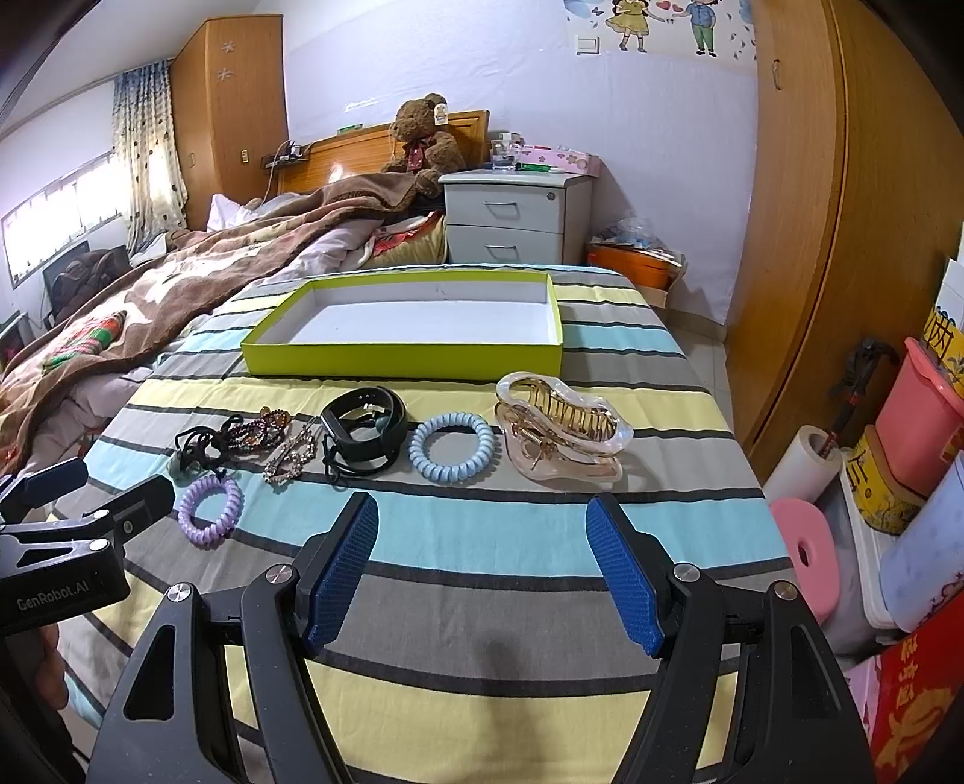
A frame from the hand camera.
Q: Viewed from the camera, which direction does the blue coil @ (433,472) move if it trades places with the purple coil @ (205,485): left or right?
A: left
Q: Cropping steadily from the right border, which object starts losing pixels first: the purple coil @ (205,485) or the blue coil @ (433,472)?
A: the blue coil
